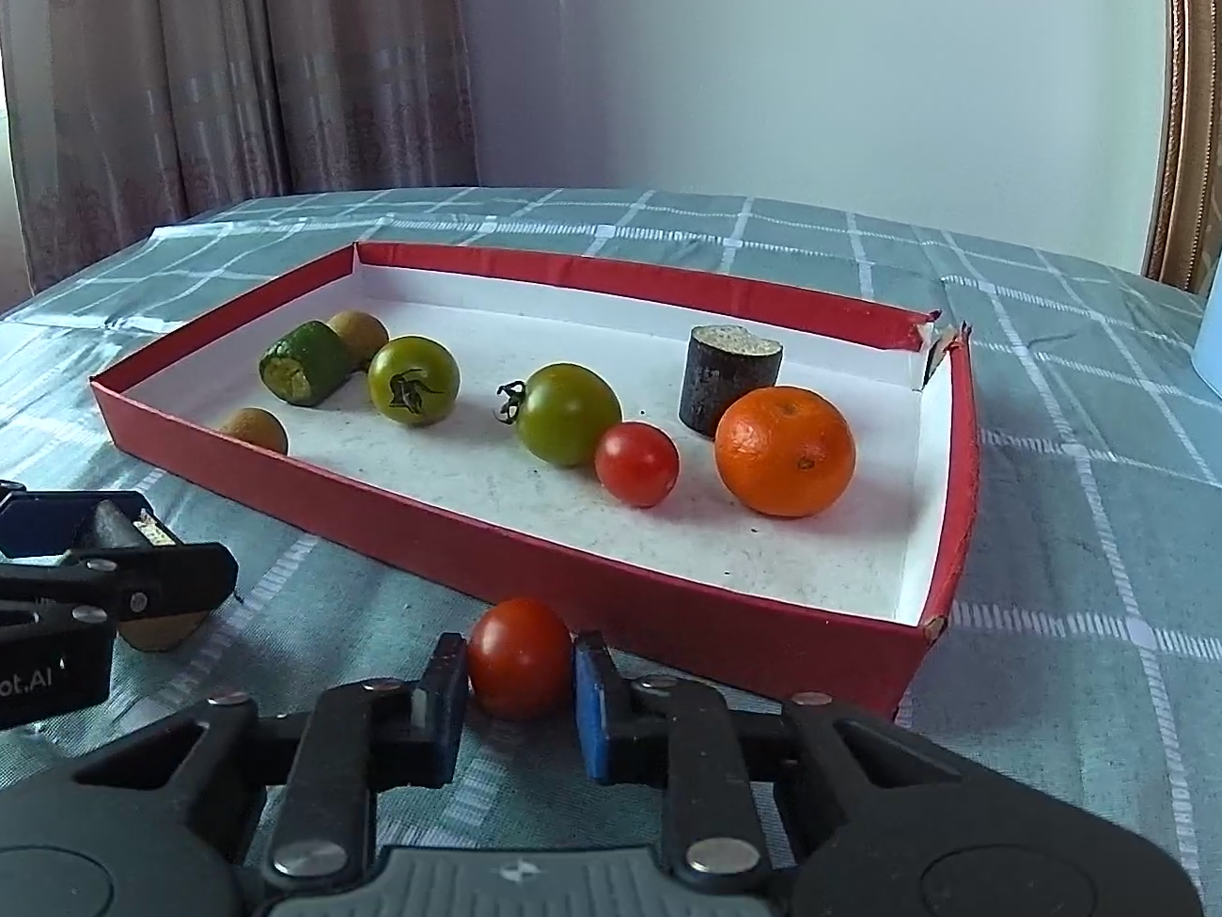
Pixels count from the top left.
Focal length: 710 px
Sliding the green tomato at x=413, y=375 straight sideways out of the frame, which way is the longer trip, right or left?
[a] right
[b] left
a
If a robot asked for the item further left, in the camera's view, chose wrongly, which did it take, the green tomato at x=413, y=375 or the orange at x=784, y=448?
[a] the orange
[b] the green tomato
a
